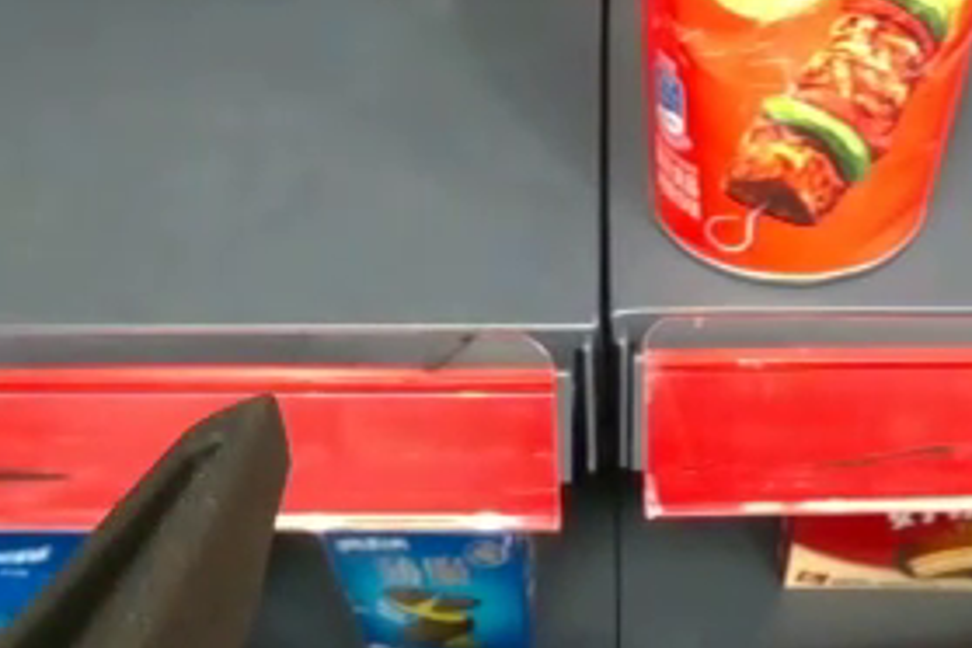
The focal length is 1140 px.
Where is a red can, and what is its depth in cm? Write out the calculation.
Position in the image: (813, 40)
Edge pixels: (646, 64), (970, 64)
Span in the image = 970 - 646 = 324 px
Real span: about 6.6 cm
Depth = focal length * real span / span in the image = 1140 * 6.6 / 324 = 23.2 cm
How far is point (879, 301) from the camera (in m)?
0.253
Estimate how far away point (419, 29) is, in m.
0.329
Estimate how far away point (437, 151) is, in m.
0.297
